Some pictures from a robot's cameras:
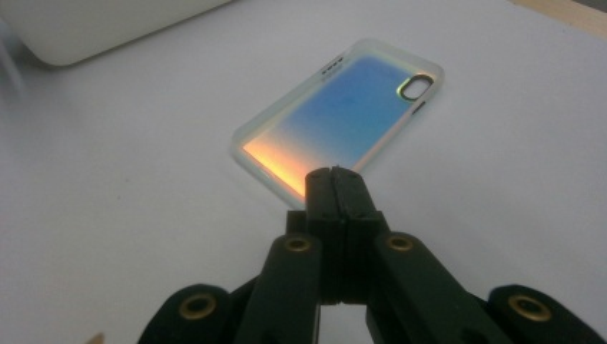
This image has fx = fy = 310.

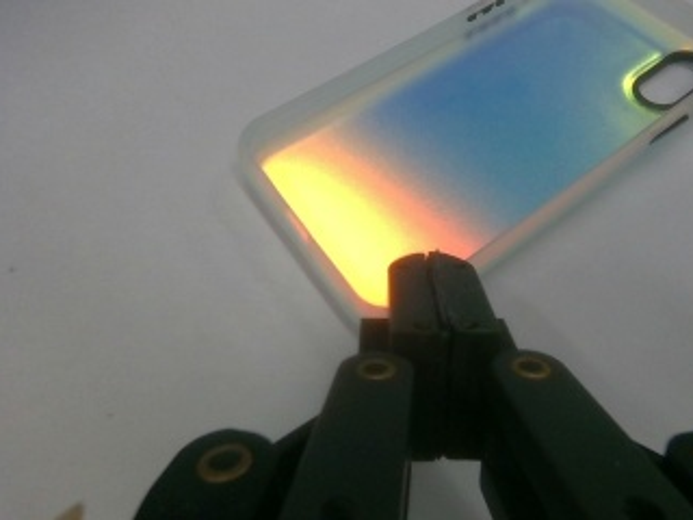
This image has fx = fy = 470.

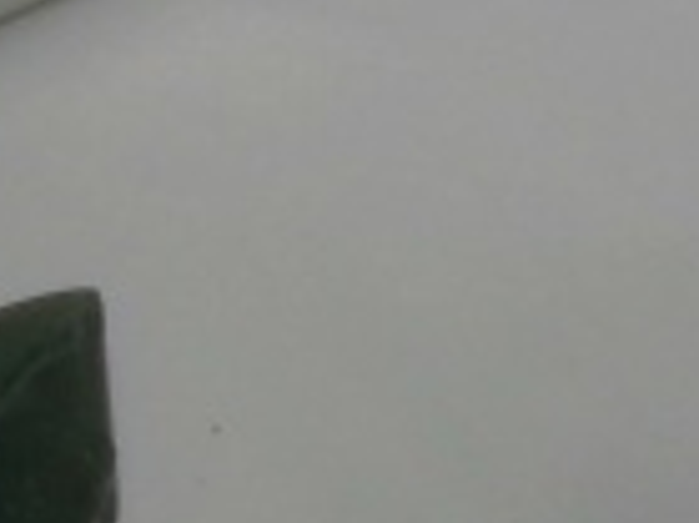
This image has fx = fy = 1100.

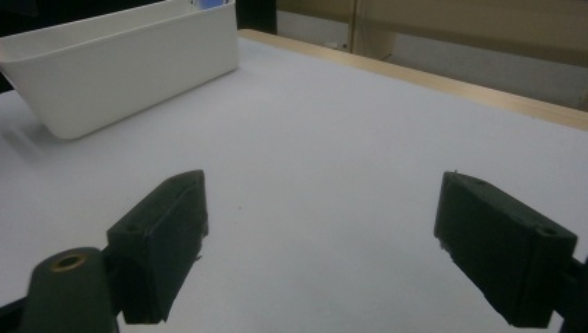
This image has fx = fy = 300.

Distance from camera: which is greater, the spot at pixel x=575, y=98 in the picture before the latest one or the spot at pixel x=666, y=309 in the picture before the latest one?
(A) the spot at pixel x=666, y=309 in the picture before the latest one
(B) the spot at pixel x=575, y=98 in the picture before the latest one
(B)
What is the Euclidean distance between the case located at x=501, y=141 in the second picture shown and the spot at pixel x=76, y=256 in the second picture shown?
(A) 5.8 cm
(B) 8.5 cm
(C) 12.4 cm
(C)
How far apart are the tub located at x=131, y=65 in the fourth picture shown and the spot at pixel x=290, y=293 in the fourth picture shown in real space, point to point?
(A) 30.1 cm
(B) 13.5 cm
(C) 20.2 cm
(A)
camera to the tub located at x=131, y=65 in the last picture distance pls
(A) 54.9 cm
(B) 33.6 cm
(B)
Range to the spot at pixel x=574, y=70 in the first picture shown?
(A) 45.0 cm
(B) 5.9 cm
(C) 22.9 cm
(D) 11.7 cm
(C)
